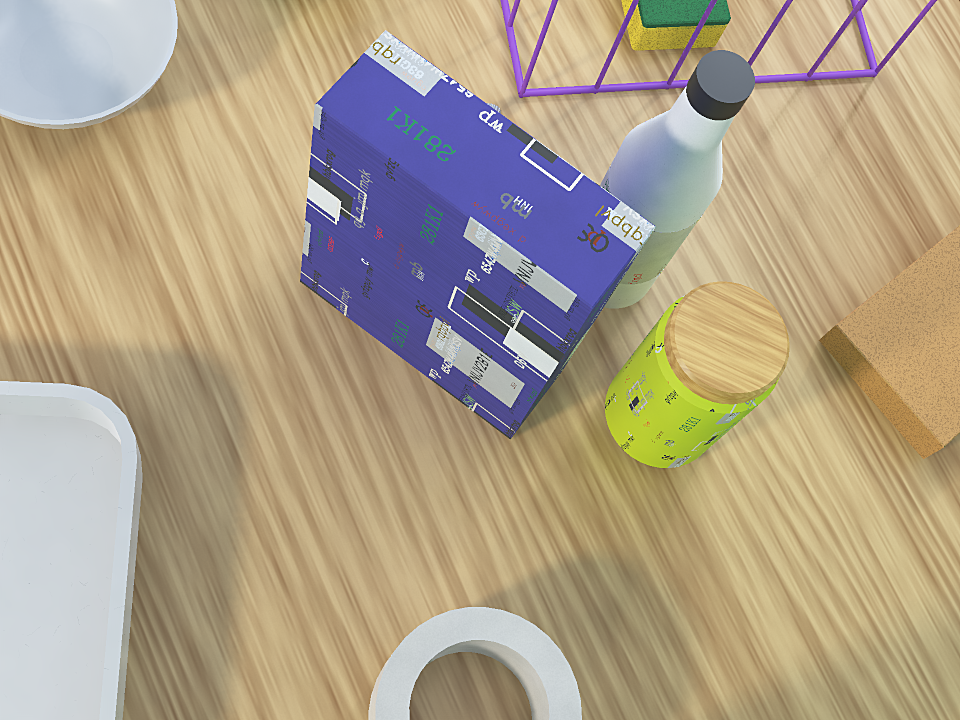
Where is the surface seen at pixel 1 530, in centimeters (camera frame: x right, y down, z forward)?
(-26.9, 9.6, 75.1)

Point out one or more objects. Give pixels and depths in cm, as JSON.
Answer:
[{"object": "bottle", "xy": [677, 165], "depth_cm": 70.7}]

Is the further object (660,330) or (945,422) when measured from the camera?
(945,422)

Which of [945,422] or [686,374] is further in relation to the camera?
[945,422]

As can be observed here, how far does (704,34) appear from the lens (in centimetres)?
92.3

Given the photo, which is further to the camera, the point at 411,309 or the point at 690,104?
the point at 411,309

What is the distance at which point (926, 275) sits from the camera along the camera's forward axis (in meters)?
0.873

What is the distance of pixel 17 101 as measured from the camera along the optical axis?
83.4 centimetres

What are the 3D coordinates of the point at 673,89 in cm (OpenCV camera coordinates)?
(13.4, -18.7, 92.6)

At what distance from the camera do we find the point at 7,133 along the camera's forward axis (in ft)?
2.742

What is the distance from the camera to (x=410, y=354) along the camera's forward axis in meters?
0.812

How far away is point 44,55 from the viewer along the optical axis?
33.61 inches

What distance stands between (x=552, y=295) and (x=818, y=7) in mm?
455

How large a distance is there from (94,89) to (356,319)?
0.743 feet

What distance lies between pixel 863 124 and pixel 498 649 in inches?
18.18

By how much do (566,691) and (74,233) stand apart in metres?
0.404

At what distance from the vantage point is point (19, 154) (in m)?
0.832

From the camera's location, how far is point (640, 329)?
0.859 metres
